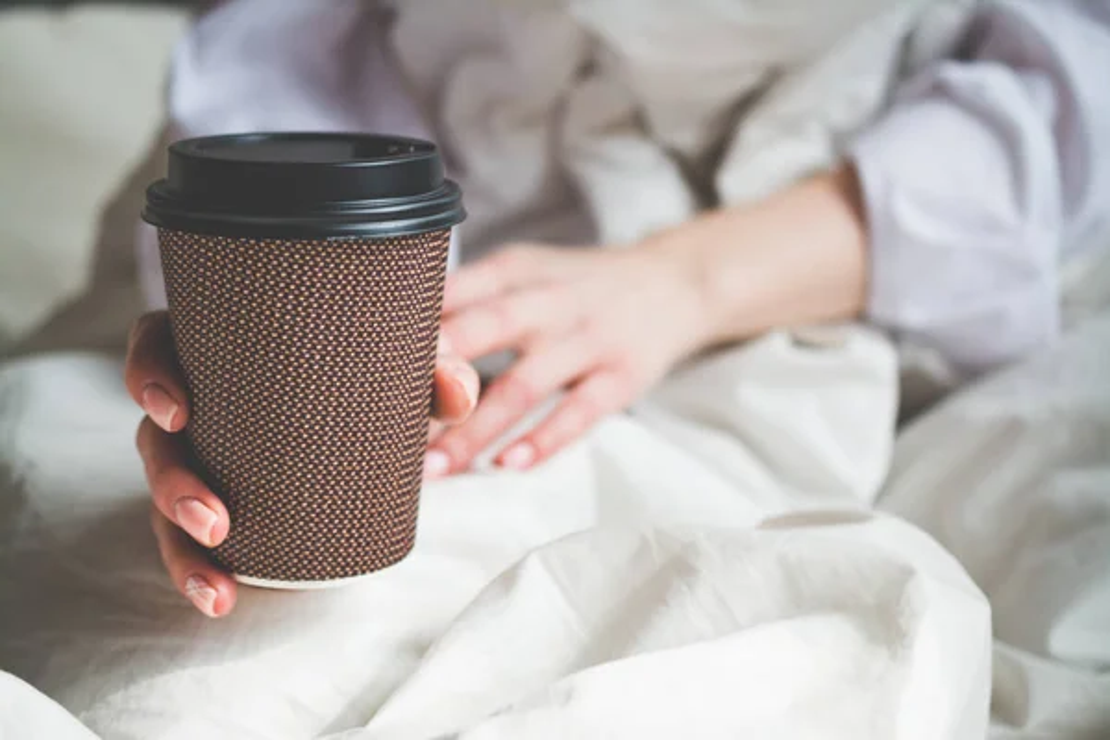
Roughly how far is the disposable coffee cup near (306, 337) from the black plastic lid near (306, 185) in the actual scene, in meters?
0.045
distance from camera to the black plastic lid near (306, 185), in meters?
0.474
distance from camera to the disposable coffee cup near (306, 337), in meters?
0.491
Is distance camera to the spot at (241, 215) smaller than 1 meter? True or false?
True.
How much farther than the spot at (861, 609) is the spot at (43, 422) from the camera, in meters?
0.134
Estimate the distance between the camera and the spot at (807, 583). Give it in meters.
0.519
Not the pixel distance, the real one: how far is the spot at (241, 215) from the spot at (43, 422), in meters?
0.213
